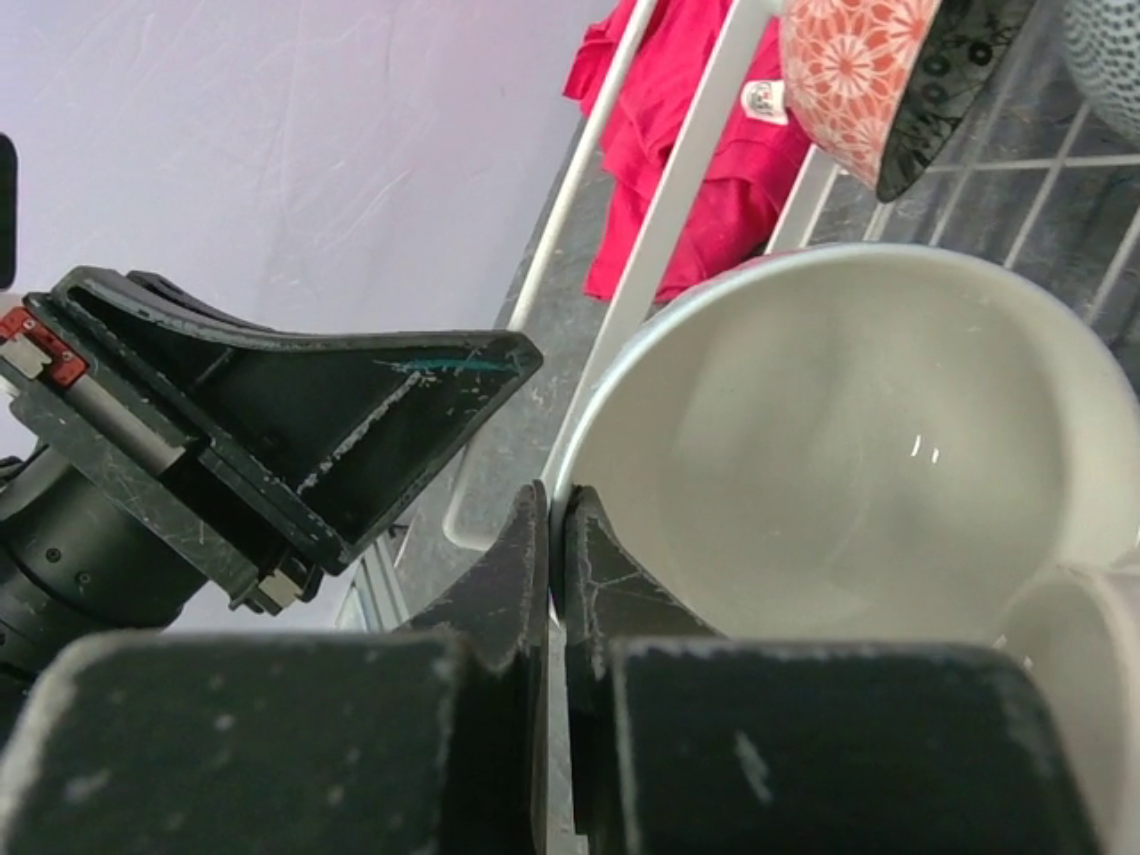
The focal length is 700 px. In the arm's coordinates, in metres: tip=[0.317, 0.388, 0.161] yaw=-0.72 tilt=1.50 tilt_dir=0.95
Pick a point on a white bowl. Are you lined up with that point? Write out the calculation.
White bowl: at (857, 437)
Spot straight below the gripper: (648, 534)
Offset right in the image ~ 0.039 m
Offset up in the image ~ 0.018 m
Image right, in the arm's axes = (cos(yaw), sin(yaw)) = (cos(-0.72), sin(-0.72)) = (0.752, -0.659)
Image up, in the arm's axes = (-sin(yaw), cos(yaw)) = (0.659, 0.752)
Move = offset right * image right + offset up * image up = 0.039 * (0.752, -0.659) + 0.018 * (0.659, 0.752) = (0.041, -0.012) m
New position = tip + move = (0.317, 0.388) + (0.041, -0.012) = (0.358, 0.376) m
Length of the move = sqrt(0.041**2 + (-0.012)**2) = 0.043 m
Lined up (within 0.02 m)? 0.043 >= 0.02, so no
